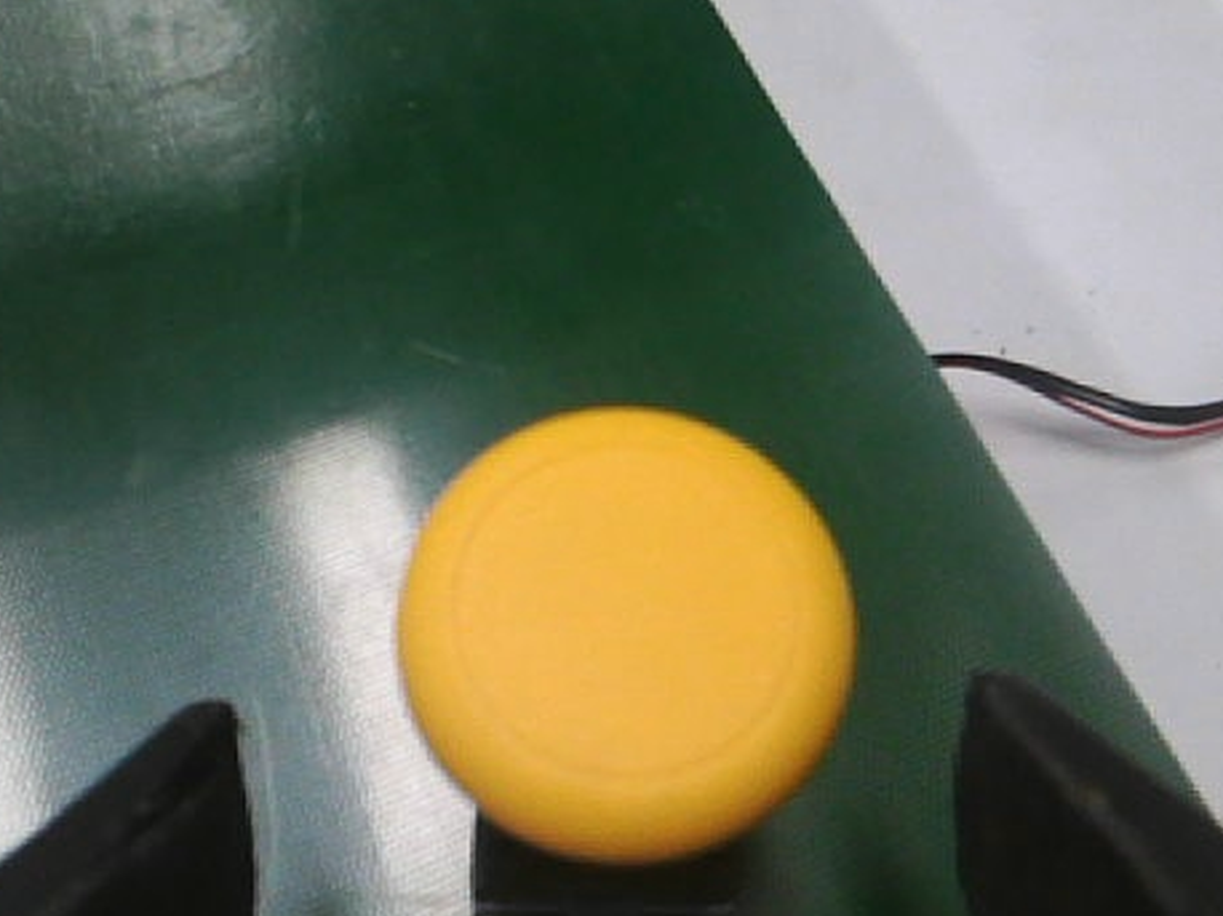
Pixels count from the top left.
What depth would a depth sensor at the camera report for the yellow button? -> roughly 4.3 in
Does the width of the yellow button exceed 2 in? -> no
